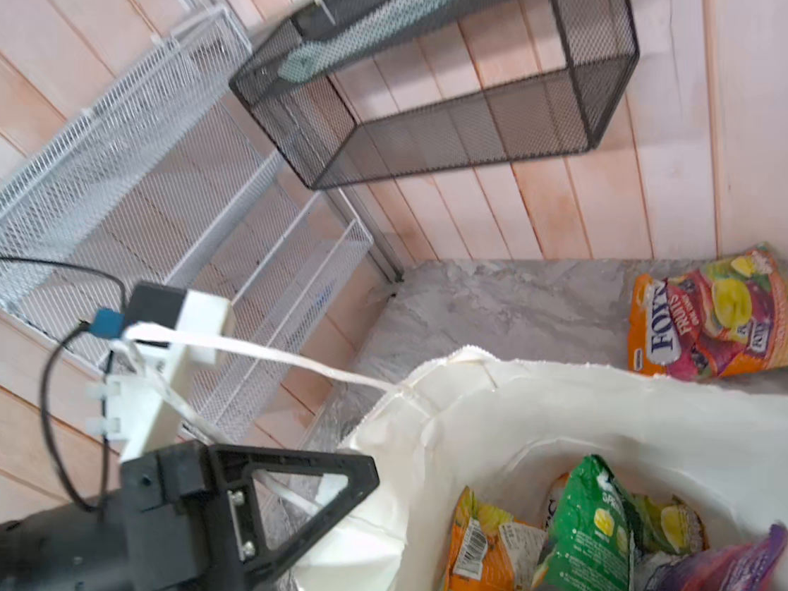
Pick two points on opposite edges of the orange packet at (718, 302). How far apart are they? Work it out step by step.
Actual span ≈ 11.2 cm
Endpoints: (712, 262), (729, 375)
Span in the image = √((729 - 712)² + (375 - 262)²) = 114 px
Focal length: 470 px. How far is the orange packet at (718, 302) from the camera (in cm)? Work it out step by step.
Distance = focal length · actual span / span in the image = 470 · 11.2 / 114 = 46.2 cm
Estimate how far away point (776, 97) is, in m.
0.381
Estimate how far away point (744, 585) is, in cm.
21.9
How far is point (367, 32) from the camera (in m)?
0.376
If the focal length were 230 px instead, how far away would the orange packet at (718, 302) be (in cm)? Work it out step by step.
Distance = focal length · actual span / span in the image = 230 · 11.2 / 114 = 22.6 cm
